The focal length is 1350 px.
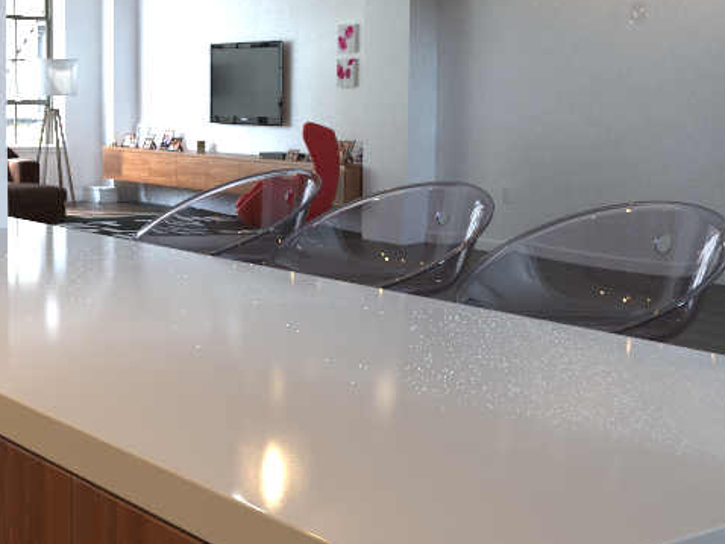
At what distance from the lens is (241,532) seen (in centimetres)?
116

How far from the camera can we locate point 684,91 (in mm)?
9043

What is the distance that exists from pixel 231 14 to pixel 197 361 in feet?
39.7

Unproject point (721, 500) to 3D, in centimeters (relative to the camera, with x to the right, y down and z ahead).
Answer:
(31, 20, 118)

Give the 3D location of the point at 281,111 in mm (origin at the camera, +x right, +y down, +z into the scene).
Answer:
(-774, -1535, 12776)

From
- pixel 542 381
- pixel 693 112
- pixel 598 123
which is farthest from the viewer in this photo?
pixel 598 123

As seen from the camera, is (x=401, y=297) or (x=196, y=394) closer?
(x=196, y=394)

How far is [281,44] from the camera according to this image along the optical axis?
41.6ft

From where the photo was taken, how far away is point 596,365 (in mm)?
1766

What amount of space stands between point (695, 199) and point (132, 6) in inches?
318

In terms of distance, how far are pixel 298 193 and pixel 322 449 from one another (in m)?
2.21

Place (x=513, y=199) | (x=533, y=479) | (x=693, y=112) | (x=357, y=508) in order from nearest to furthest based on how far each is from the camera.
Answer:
1. (x=357, y=508)
2. (x=533, y=479)
3. (x=693, y=112)
4. (x=513, y=199)

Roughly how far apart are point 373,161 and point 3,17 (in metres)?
7.99

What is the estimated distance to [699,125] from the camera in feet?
29.4

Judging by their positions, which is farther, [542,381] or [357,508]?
[542,381]

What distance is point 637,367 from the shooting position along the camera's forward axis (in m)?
1.76

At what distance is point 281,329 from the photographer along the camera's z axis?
6.60 ft

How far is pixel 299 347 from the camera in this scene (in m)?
1.87

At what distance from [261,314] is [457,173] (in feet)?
29.2

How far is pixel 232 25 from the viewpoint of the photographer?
13.5 meters

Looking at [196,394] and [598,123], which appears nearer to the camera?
[196,394]

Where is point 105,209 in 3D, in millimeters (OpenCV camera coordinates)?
(-2689, -653, 14075)

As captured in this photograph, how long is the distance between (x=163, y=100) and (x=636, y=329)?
42.5ft
